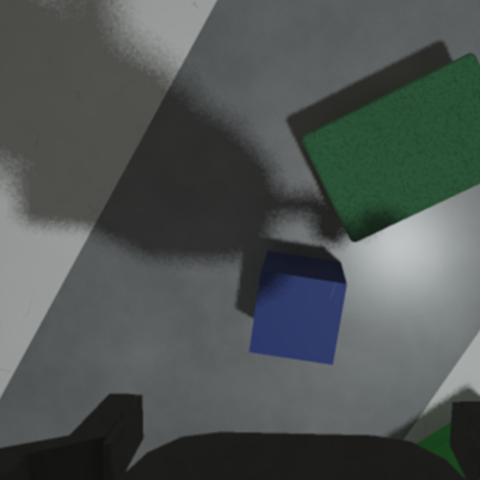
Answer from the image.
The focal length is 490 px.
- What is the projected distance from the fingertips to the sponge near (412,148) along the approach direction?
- Roughly 9.9 cm
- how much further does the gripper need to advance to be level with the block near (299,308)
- Roughly 9.3 cm
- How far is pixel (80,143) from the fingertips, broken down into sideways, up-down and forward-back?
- Left: 11.8 cm / up: 7.8 cm / forward: 13.5 cm
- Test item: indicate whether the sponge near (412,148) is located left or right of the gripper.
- Right
